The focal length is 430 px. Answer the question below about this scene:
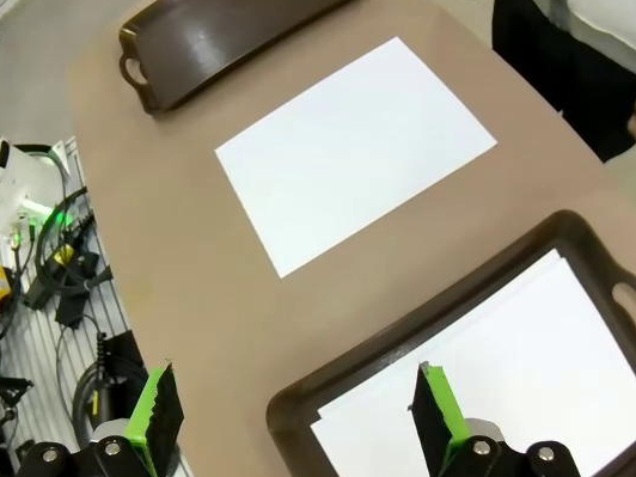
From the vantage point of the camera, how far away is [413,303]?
1.440 ft

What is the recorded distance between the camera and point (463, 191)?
46.1 centimetres

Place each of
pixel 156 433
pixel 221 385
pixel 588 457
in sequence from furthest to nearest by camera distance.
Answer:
pixel 221 385, pixel 588 457, pixel 156 433

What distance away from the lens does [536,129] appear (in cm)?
46.1

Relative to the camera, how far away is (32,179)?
72.7cm

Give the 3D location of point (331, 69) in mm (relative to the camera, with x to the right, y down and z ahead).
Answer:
(20, -230, 559)

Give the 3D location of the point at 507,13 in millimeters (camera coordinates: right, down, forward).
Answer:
(326, -382, 616)

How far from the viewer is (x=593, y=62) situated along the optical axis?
19.97 inches

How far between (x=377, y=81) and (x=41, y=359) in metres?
0.789

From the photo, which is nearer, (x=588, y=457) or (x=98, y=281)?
(x=588, y=457)

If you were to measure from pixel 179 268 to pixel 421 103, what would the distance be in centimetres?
36.7

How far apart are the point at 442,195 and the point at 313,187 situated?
0.496ft

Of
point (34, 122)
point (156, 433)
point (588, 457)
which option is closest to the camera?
point (156, 433)

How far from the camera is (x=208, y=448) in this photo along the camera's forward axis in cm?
44.2

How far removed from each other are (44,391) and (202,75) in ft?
2.160

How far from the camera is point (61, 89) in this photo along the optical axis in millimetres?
2166

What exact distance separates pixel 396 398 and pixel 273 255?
21.2cm

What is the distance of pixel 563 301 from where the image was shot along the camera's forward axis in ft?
1.291

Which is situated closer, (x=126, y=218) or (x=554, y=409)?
(x=554, y=409)

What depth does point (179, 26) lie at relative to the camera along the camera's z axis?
0.673 meters

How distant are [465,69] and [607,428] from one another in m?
0.455

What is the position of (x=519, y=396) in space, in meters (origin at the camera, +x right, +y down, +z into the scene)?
(0.202, 0.155, 0.378)

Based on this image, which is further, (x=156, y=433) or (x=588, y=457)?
(x=588, y=457)
